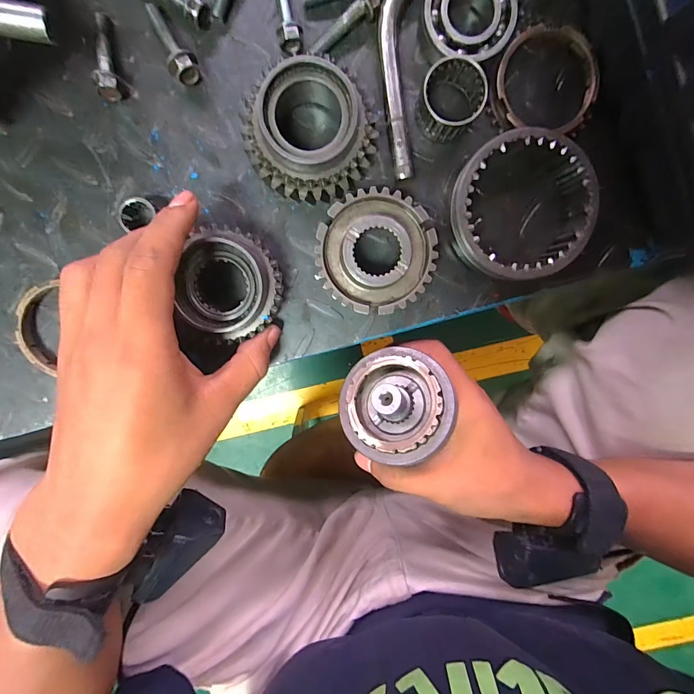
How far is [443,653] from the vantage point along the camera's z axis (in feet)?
0.81

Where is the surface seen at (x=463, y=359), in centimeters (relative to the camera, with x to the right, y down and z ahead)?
(30.5, 3.2, 97.2)

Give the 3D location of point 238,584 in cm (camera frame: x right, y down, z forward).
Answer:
(-9.6, 21.0, 32.8)

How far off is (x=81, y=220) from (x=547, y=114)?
0.29 metres

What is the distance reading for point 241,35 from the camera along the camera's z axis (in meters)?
0.21

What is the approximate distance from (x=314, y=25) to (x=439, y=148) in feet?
0.33

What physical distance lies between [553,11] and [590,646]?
1.328 ft

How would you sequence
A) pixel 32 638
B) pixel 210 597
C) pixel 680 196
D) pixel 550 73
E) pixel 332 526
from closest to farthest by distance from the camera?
pixel 32 638, pixel 680 196, pixel 550 73, pixel 210 597, pixel 332 526

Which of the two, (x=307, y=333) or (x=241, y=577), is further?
(x=241, y=577)

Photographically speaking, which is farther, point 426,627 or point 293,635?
point 293,635

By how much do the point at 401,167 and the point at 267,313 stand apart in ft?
0.38

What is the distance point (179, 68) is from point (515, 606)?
1.541 ft

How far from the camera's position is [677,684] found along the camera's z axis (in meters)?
0.21

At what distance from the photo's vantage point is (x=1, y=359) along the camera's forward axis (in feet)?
0.76

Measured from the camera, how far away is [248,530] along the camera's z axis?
1.159 feet

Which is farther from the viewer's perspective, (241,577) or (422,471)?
(241,577)

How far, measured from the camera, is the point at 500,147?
0.667 feet

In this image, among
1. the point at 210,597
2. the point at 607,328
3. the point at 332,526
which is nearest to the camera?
the point at 607,328

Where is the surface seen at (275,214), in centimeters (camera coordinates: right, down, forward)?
(-4.3, -8.1, 22.5)

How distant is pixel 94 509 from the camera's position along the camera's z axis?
0.16 metres

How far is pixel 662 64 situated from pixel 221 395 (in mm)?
270

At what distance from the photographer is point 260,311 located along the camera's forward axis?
0.21 metres

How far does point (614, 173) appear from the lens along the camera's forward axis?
232mm
